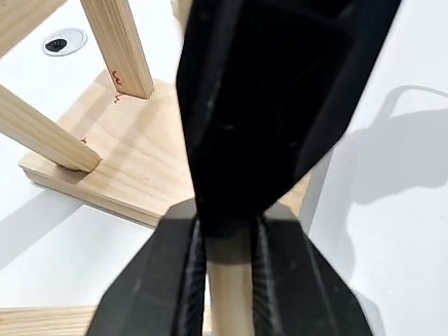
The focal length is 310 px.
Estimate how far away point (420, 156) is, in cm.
27.9
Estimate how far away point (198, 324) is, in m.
0.07
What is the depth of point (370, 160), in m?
0.28
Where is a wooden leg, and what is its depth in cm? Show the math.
Location: (105, 3)
Opposite edges: (92, 27), (132, 14)
Size in pixels = √((132 − 92)² + (27 − 14)²) = 42 px
Physical size ≈ 3.5 cm
Distance from the camera = focal length × physical size / size in pixels = 310 × 3.5 / 42 = 25.8 cm
